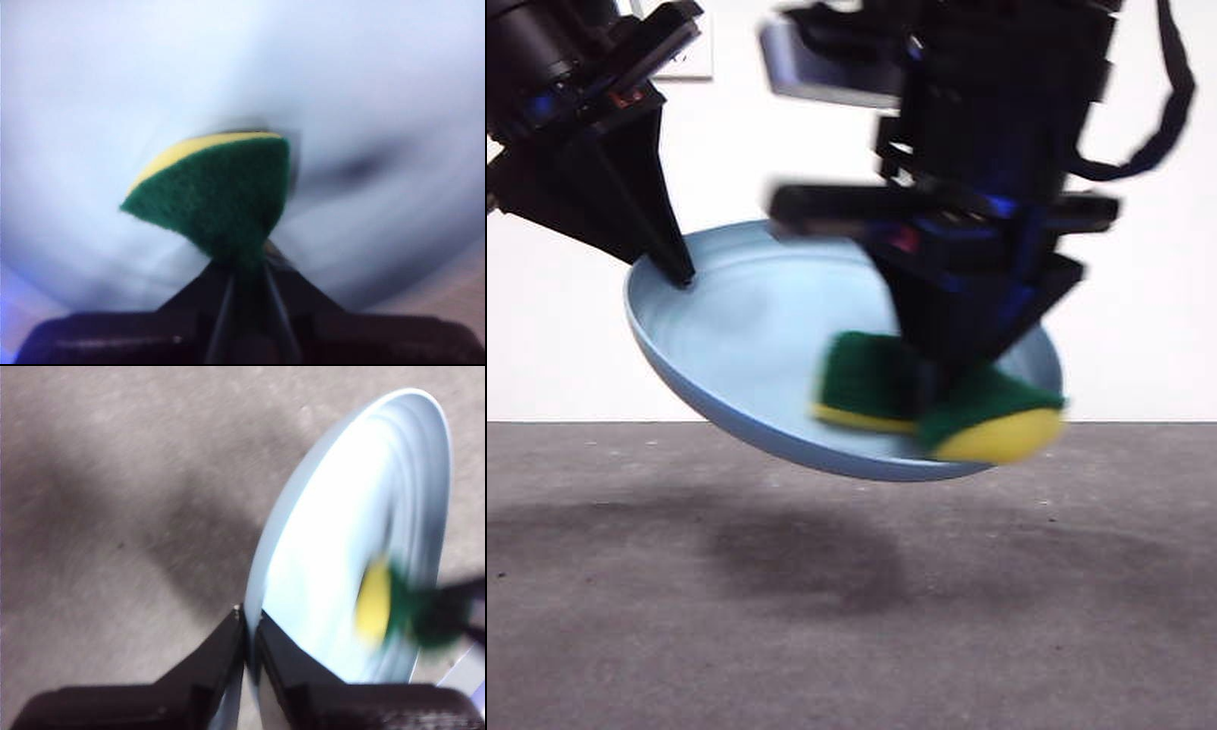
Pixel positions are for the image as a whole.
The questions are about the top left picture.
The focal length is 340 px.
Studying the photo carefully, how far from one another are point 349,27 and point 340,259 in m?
0.10

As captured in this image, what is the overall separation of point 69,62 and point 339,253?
142 mm

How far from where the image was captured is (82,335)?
5.3 centimetres

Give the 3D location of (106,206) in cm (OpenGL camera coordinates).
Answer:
(-6.2, -1.1, -15.1)

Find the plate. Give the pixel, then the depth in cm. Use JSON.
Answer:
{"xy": [227, 69], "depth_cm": 12.9}

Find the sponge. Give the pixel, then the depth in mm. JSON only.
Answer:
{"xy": [220, 196], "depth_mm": 112}

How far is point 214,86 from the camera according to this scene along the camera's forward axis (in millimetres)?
131

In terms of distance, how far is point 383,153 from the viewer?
0.482ft

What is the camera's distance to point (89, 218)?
0.15 metres

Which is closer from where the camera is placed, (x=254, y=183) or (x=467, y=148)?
(x=254, y=183)

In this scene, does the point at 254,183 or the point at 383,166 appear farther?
the point at 383,166

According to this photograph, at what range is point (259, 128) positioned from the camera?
0.14 meters

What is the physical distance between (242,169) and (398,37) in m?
0.08

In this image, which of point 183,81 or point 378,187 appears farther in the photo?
point 378,187

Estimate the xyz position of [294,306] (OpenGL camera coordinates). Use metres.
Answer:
(0.011, -0.030, -0.083)

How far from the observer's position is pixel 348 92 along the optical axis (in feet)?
0.44

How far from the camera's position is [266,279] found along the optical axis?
9.8 cm

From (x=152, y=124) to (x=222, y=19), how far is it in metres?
0.05

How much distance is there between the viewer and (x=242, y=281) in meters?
0.11
